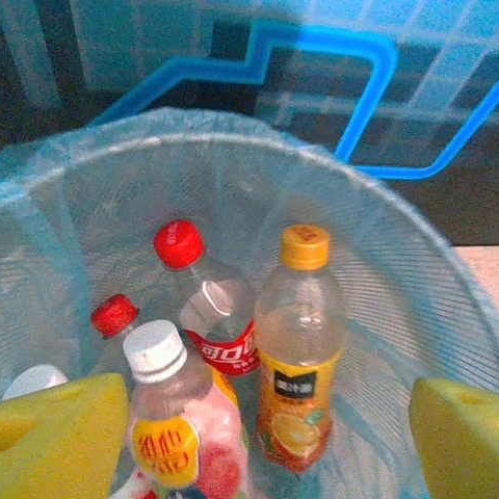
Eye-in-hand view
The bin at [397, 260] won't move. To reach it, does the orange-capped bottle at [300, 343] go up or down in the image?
up
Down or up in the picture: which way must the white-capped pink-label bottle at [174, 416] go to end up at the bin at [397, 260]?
up
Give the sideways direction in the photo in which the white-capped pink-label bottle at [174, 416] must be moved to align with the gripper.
right
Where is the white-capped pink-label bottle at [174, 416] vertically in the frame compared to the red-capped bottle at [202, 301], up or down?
down
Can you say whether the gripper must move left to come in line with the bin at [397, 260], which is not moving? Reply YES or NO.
NO
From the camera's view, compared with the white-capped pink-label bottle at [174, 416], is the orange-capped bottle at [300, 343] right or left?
right
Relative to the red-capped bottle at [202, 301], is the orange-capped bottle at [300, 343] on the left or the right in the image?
right
